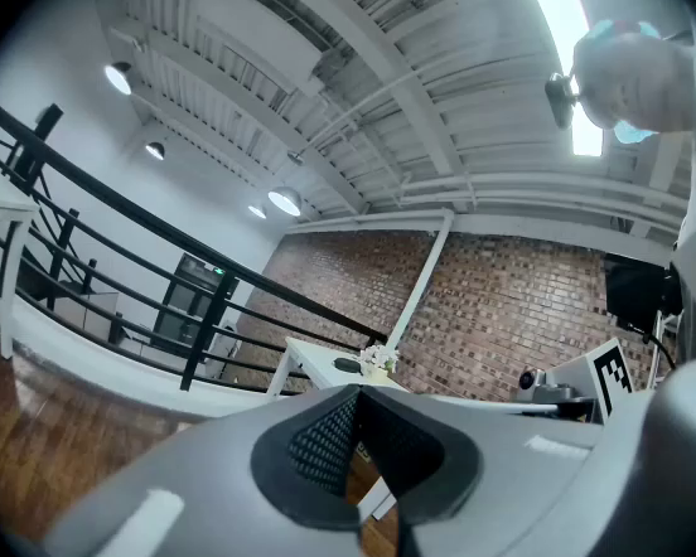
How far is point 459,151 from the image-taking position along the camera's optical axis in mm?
1599

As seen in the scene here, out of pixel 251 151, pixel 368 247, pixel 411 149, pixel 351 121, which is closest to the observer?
pixel 351 121

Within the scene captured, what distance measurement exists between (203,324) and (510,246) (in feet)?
8.03

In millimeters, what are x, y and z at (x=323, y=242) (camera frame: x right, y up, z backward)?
(-517, 758, -3965)

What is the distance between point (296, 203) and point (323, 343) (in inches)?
74.76

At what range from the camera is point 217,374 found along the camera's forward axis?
13.919 ft

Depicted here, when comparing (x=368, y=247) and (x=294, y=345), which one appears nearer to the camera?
(x=294, y=345)

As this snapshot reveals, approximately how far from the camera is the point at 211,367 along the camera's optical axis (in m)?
4.70

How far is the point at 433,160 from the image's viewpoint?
63.19 inches

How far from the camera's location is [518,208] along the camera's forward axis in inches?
60.57

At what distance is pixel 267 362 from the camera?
3273 mm

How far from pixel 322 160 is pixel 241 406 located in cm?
319.6

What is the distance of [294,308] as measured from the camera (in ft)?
11.45

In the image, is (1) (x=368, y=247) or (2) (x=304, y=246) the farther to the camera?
(2) (x=304, y=246)

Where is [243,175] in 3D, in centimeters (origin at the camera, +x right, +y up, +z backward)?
(-287.5, 286.0, -462.4)

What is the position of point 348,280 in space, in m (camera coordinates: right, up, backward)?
(0.008, -0.027, -2.802)

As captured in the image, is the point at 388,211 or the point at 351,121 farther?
the point at 388,211

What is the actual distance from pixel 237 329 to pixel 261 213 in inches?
139.81

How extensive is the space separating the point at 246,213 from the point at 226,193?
80.7 centimetres

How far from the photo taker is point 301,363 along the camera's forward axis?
2.619ft

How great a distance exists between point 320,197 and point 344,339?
315.4 cm

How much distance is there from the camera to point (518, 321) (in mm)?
1143

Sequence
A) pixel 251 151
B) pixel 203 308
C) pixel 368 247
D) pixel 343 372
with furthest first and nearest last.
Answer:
1. pixel 203 308
2. pixel 251 151
3. pixel 368 247
4. pixel 343 372
